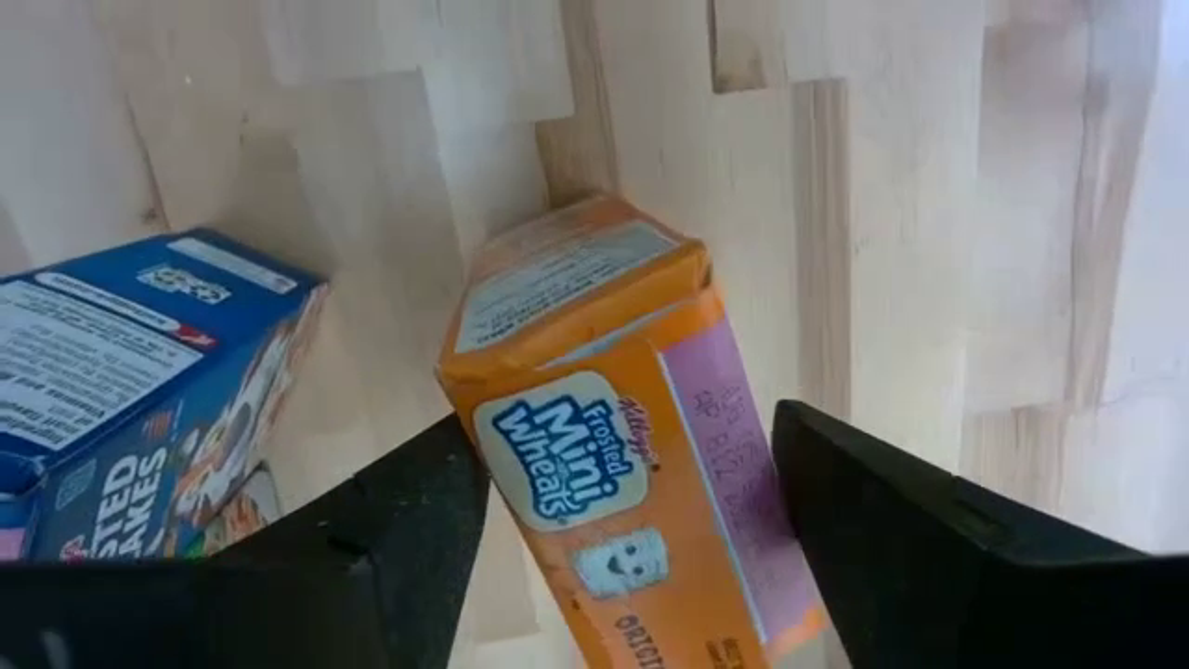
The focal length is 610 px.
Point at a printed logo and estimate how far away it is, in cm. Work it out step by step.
Location: (567, 467)
Edges: (496, 477), (629, 430)
Size in the image = √((629 − 496)² + (477 − 430)²) = 141 px
Real size ≈ 2.1 cm
Depth = focal length × real size / size in the image = 610 × 2.1 / 141 = 9.1 cm
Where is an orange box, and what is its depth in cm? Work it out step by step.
Location: (591, 378)
Edges: (500, 490), (755, 408)
Size in the image = √((755 − 500)² + (490 − 408)²) = 268 px
Real size ≈ 3.9 cm
Depth = focal length × real size / size in the image = 610 × 3.9 / 268 = 8.9 cm
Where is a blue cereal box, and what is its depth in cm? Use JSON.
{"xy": [158, 327], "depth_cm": 12.7}
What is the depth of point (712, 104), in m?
0.19
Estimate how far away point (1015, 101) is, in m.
0.20
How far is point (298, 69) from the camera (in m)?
0.18
